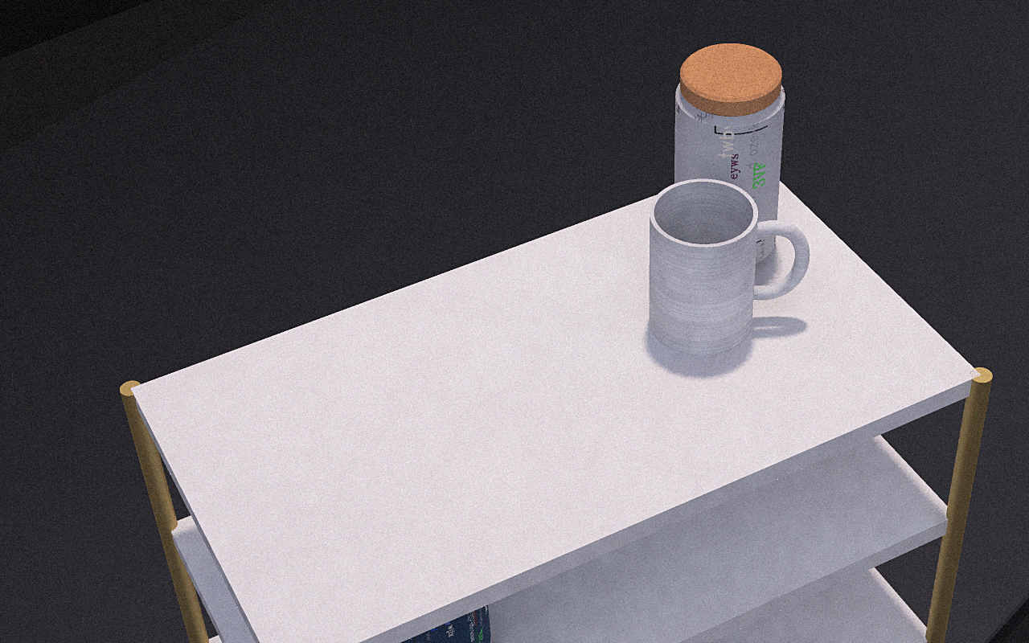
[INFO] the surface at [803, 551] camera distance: 1.3 m
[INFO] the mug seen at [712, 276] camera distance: 1.2 m
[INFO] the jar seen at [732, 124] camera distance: 1.2 m
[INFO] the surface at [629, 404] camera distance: 1.2 m
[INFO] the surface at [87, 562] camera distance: 1.5 m
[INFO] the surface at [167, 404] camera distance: 1.2 m
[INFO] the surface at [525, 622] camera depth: 1.2 m
